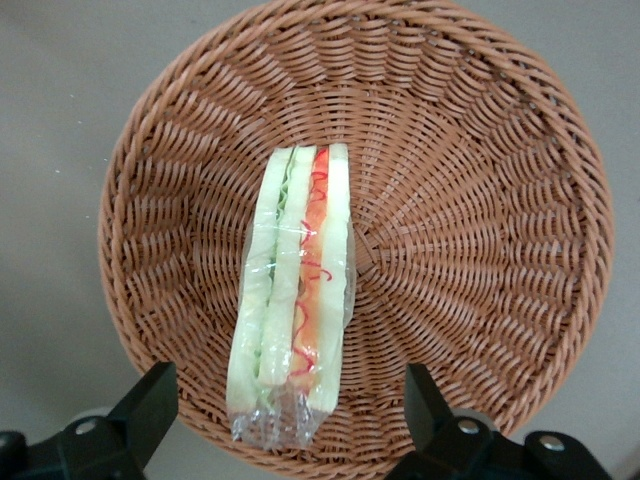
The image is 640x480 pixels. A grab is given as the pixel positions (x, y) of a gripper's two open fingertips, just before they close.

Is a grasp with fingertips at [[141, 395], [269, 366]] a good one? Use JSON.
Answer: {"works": false, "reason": "finger_hits_object"}

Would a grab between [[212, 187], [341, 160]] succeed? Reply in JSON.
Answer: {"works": false, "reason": "slips"}

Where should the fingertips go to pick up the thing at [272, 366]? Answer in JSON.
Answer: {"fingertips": [[218, 328], [365, 316]]}

